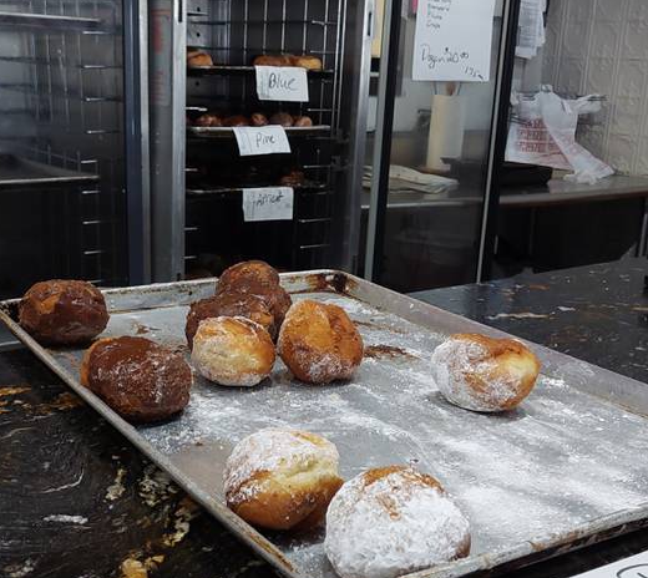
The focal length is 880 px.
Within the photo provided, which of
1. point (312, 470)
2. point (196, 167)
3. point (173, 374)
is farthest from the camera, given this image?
point (196, 167)

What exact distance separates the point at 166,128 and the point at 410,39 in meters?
1.10

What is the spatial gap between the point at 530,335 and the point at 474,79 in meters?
2.47

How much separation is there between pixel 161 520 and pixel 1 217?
2.72 metres

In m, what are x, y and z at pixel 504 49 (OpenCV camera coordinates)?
(0.77, -1.02, 3.79)

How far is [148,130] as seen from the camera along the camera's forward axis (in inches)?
118

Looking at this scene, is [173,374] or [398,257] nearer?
[173,374]

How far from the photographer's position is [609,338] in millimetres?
1507

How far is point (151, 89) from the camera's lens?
2.99 meters

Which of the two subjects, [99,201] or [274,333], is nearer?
[274,333]

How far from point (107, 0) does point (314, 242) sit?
1.23 meters

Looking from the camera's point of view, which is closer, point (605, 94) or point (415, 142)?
point (415, 142)

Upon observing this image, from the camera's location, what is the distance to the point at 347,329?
118cm

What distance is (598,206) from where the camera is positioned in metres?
4.46

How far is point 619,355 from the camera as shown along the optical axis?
4.63 feet

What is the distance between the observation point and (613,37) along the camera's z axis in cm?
453

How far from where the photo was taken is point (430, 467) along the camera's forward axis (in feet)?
3.03

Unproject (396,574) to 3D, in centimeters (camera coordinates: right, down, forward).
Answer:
(6, 22, 66)

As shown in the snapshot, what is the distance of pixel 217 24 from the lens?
3.65 meters

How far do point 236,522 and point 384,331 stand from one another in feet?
2.39

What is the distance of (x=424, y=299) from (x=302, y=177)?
189cm

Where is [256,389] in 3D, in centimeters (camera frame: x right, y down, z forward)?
(-9, 13, 114)

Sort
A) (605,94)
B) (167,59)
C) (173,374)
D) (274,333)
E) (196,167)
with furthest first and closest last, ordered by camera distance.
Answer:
(605,94) → (196,167) → (167,59) → (274,333) → (173,374)
